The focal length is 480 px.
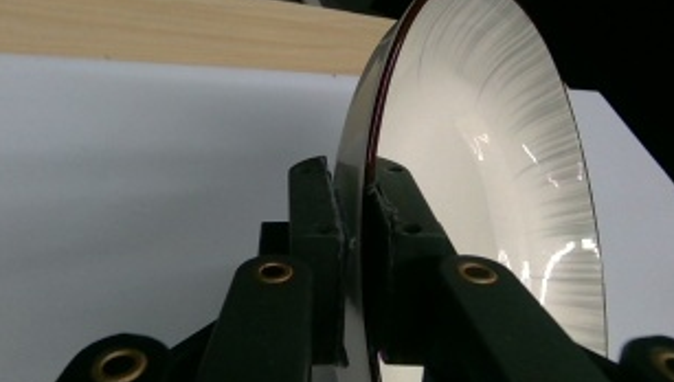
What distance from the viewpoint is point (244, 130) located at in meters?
0.243

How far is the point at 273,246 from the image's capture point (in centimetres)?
8.8

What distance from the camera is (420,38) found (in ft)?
0.540

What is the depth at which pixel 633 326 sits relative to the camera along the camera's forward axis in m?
0.340

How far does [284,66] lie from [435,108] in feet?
0.506

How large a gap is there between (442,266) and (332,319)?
0.80 inches

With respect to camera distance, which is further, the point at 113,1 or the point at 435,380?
the point at 113,1

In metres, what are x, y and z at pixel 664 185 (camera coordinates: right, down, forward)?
(0.344, -0.006, 0.525)

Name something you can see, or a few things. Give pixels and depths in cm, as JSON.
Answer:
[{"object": "plate", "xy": [486, 176], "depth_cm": 20.6}]

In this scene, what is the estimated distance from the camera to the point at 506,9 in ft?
0.602

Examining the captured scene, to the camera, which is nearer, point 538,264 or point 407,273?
point 407,273

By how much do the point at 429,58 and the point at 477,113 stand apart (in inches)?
1.50

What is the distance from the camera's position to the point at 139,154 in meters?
0.203

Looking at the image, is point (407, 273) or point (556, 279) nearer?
point (407, 273)

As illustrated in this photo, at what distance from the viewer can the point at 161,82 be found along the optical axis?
23.0 cm

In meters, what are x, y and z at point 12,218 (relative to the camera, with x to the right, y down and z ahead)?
(-0.117, 0.010, 0.163)

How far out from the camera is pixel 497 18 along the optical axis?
0.599ft

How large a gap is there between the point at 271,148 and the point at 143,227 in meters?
0.082
